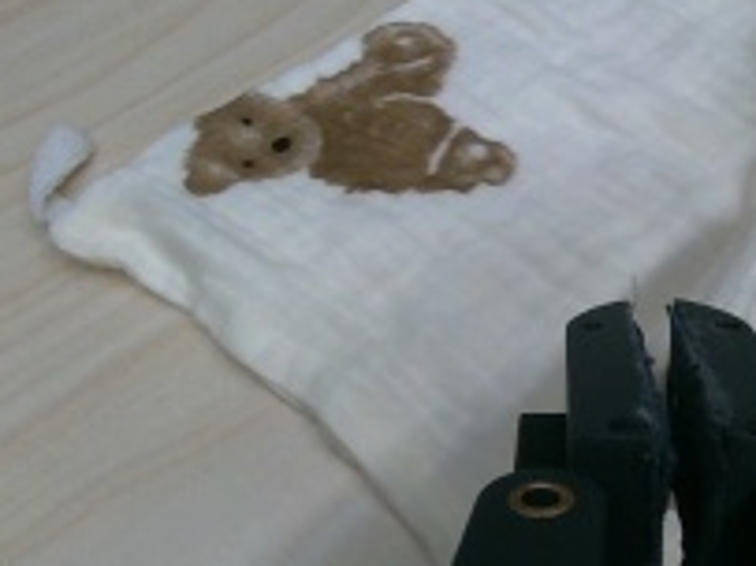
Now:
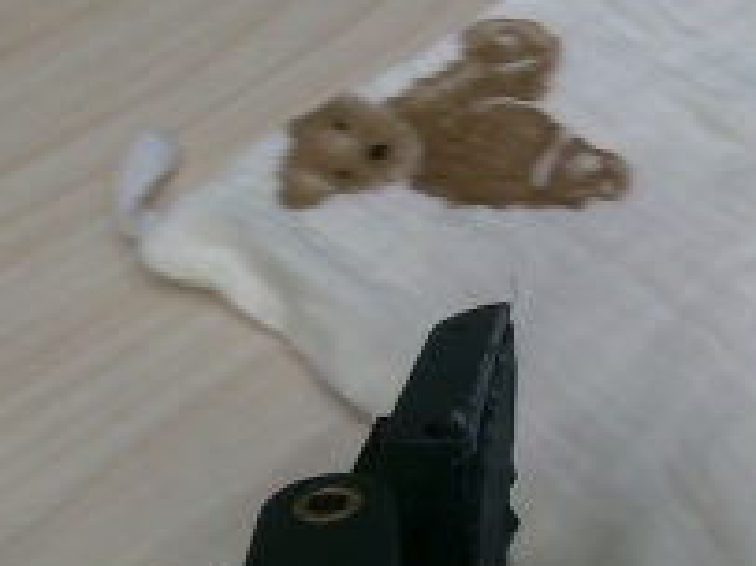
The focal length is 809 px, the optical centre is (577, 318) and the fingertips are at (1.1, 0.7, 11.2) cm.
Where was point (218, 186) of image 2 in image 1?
[127, 173]
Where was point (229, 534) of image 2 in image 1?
[129, 488]
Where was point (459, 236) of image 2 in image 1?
[355, 217]
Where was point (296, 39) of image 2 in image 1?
[207, 42]
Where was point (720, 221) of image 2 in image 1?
[596, 202]
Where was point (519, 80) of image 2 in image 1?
[416, 78]
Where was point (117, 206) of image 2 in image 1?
[31, 195]
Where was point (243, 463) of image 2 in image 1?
[147, 425]
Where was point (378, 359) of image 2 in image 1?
[273, 328]
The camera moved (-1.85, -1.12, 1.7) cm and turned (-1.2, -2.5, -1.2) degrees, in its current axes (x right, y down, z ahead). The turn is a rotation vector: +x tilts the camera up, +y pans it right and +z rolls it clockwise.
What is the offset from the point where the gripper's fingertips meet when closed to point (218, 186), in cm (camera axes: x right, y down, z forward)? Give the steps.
Match in image 1: (127, 173)
Lens distortion: small
Without the rotation = (127, 173) rotated by (1.2, 2.5, 1.2) degrees = (174, 150)
Shift in x = 174 - 218 = -44 px
Pixels from centre = 174 - 577 = -403 px
Depth = (focal length * move right - pixels from centre * move ahead) / shift = (809 * (-1.85) - (-403) * 1.7) / (-44) = (-1496.65 - (-685.1)) / (-44) = -811.55 / (-44) = 18.4 cm
Right of the camera = (x - centre x) * depth / focal length = (218 - 577) * 18.4 / 809 = -8.2 cm
Down from the camera = (y - centre y) * depth / focal length = (186 - 318) * 18.4 / 809 = -3.0 cm
From the fingertips = (right, down, depth) - fingertips = (-8.2, -3.0, 18.4) - (1.1, 0.7, 11.2) = (-9.3, -3.7, 7.2) cm
Is that point where the fingertips would close? no
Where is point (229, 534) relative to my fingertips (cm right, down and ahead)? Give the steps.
Match in image 1: (129, 488)
Lens distortion: small
Without the rotation = (129, 488) rotated by (1.2, 2.5, 1.2) degrees = (173, 458)
Shift in y = 458 - 534 = -76 px
Pixels from centre = 458 - 318 = 140 px
Depth = (focal length * move down - pixels from centre * move ahead) / shift = (809 * (-1.12) - 140 * 1.7) / (-76) = (-906.08 - 238) / (-76) = -1144.08 / (-76) = 15.1 cm
Right of the camera = (x - centre x) * depth / focal length = (229 - 577) * 15.1 / 809 = -6.5 cm
Down from the camera = (y - centre y) * depth / focal length = (534 - 318) * 15.1 / 809 = 4.0 cm
From the fingertips = (right, down, depth) - fingertips = (-6.5, 4.0, 15.1) - (1.1, 0.7, 11.2) = (-7.6, 3.3, 3.9) cm
Is that point where the fingertips would close? no
